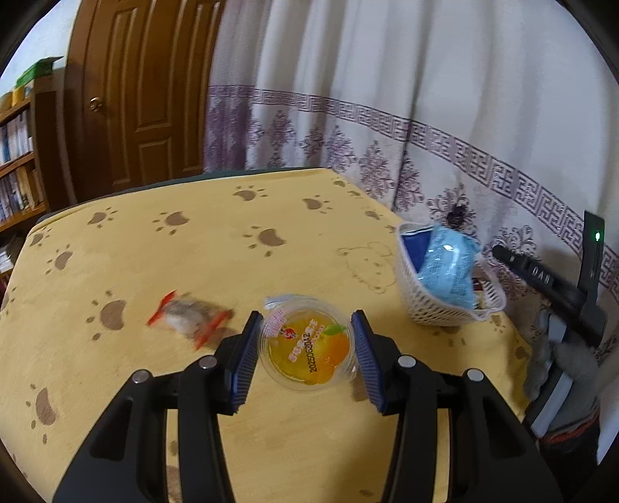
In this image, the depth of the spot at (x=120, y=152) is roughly 83.6 centimeters.
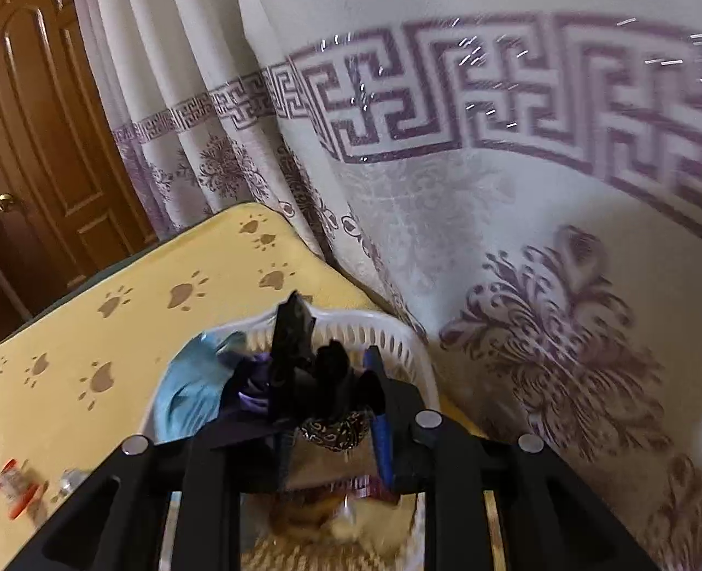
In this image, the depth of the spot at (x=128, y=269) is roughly 45.2 centimeters.
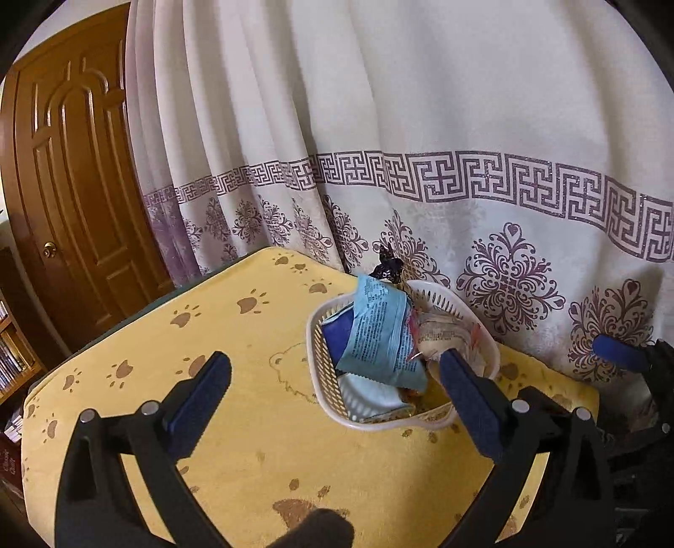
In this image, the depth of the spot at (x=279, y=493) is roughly 17.3 centimeters.
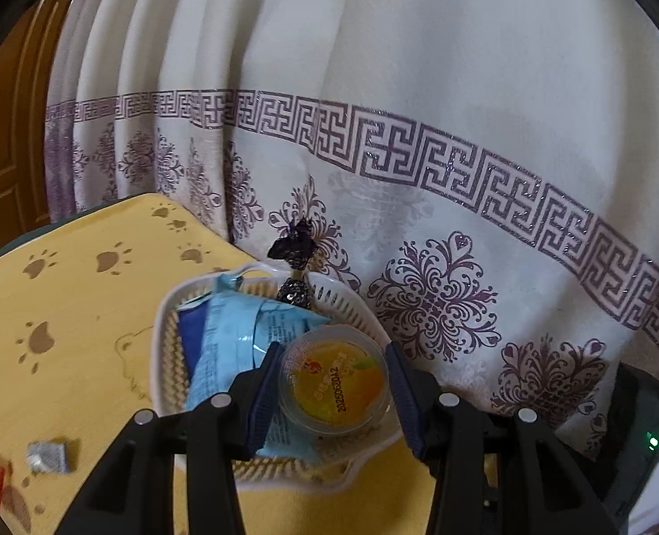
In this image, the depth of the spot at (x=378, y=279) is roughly 24.0 centimeters.
